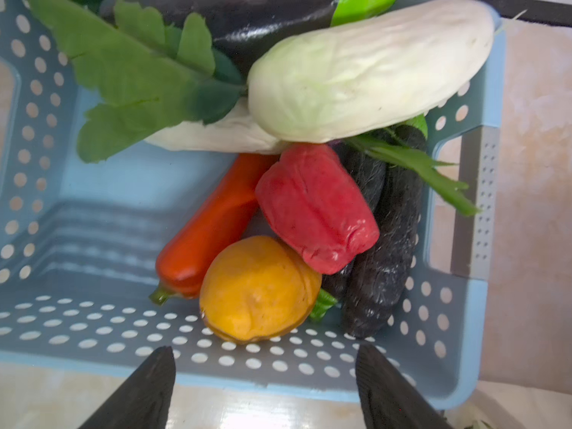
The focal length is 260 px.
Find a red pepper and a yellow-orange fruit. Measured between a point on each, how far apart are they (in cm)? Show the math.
Red pepper: at (316, 209), depth ~ 14.2 cm
Yellow-orange fruit: at (259, 288), depth ~ 13.8 cm
Offset in the image plane ~ 5.1 cm
Depth offset = 14.2 - 13.8 = 0.4 cm
Distance = sqrt(offset in the image plane**2 + depth offset**2) = sqrt(5.1**2 + 0.4**2) = 5.1 cm
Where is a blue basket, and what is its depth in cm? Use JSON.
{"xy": [289, 378], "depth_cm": 13.3}
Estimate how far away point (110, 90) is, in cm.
11.7
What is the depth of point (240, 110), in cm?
15.1
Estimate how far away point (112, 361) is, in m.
0.127
